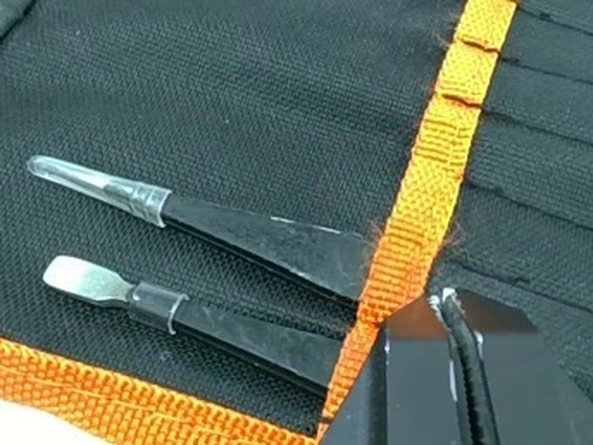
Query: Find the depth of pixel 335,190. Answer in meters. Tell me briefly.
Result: The camera is 0.119 m from pixel 335,190.
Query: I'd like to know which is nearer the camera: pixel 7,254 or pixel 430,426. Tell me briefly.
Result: That would be pixel 430,426.
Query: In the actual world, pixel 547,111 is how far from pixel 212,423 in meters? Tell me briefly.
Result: Close to 0.083 m.
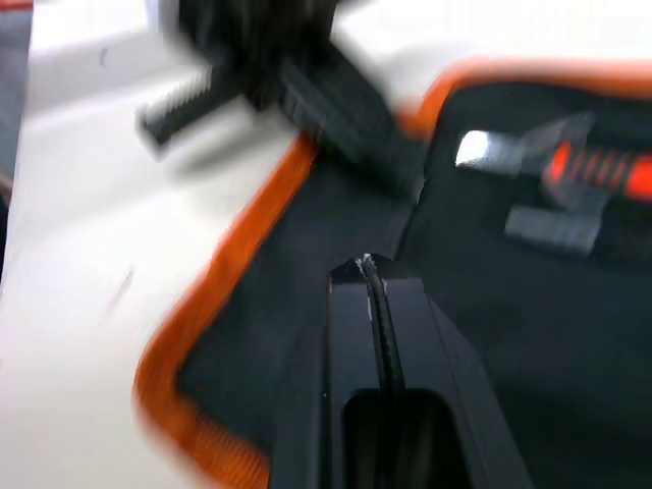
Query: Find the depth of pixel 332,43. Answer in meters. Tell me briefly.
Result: The camera is 0.150 m from pixel 332,43.
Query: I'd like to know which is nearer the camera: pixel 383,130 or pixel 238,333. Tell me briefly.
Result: That would be pixel 238,333.
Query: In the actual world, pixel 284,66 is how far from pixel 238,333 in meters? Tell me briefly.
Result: Close to 0.094 m.
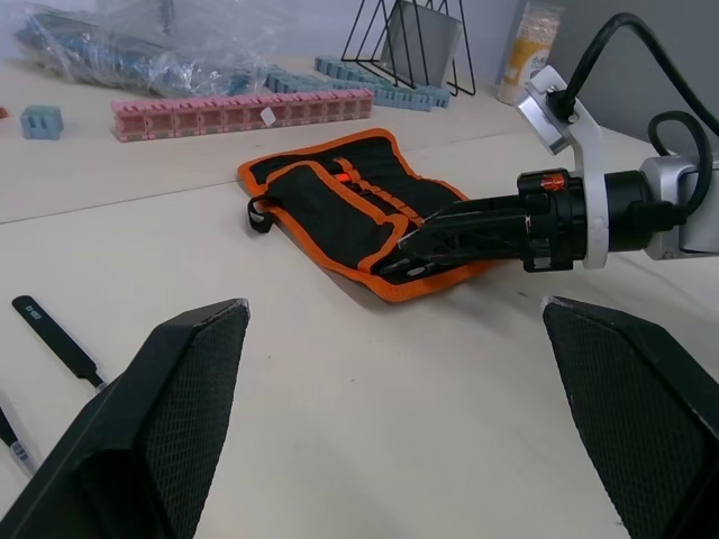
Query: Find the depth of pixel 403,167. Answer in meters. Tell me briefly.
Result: The camera is 0.426 m from pixel 403,167.
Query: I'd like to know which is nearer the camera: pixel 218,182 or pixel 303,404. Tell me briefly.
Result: That would be pixel 303,404.
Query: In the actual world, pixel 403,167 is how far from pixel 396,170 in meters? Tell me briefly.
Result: Close to 0.011 m.
